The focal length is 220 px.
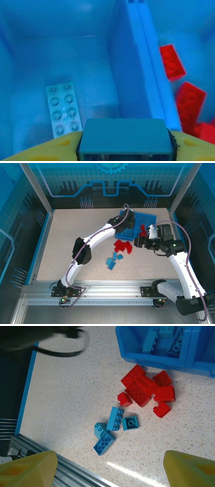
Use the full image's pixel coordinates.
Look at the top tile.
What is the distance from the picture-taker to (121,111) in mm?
273

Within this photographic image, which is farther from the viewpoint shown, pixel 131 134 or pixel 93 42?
pixel 93 42

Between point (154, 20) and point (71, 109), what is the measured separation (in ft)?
0.54

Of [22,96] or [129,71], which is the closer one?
[129,71]

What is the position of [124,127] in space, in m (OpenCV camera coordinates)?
(0.007, 0.018, 0.086)

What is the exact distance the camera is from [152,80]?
18.7 cm

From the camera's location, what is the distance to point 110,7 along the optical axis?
0.26 m

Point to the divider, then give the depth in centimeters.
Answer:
(138,52), 19.7 centimeters

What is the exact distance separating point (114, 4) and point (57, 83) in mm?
121

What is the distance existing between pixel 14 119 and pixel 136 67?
15.5 centimetres

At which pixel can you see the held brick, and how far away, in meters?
(126,139), 0.080 meters

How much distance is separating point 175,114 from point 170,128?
1.2 cm

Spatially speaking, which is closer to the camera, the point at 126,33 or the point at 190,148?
the point at 190,148

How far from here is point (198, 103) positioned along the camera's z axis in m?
0.28

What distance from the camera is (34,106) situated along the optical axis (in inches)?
10.71

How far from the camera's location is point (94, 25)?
0.29 meters

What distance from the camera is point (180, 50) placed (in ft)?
1.08

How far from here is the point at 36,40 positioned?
30.1cm

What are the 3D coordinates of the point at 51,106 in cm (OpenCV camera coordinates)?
(-6.1, 2.9, 25.5)
